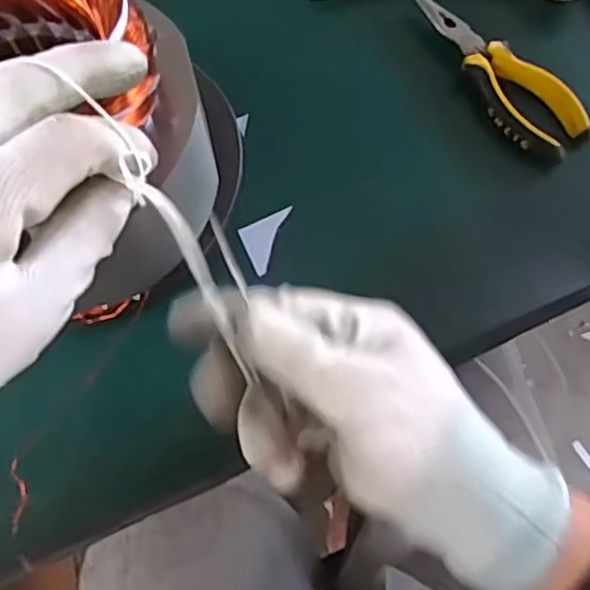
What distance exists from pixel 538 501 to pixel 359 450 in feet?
0.23

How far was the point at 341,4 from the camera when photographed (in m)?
0.43

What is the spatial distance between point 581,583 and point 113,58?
26.3 centimetres

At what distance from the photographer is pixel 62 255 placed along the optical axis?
21.8cm

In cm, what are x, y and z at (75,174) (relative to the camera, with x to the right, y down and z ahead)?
(-7.0, -4.0, 19.7)

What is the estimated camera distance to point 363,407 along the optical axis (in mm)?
252

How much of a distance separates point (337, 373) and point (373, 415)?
2.1cm

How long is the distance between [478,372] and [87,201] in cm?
44.0

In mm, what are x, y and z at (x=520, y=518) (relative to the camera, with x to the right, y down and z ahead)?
(87, 81, 257)

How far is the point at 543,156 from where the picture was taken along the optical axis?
0.39m

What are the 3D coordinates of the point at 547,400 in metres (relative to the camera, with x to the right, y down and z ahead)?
(0.454, 0.171, 1.153)

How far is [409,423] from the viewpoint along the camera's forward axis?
248mm

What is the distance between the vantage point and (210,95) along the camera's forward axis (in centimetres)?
39.3

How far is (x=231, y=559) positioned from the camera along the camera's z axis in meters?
0.52

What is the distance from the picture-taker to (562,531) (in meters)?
0.26

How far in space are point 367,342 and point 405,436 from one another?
0.04 metres

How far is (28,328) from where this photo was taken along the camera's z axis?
0.22 m
